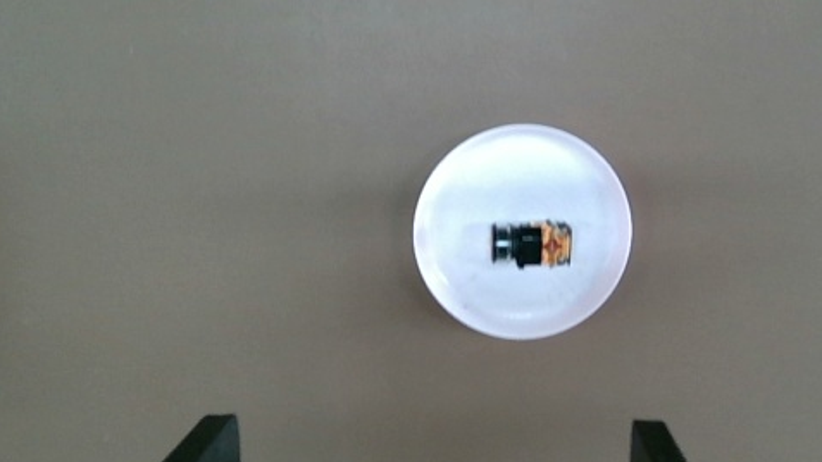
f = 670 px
- the white round plate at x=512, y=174 horizontal side vs hand: right
- fingers-to-white round plate vertical offset, tool frame (millimeters): up 28
- approach-axis distance from the gripper tips to the white round plate (millimeters): 414
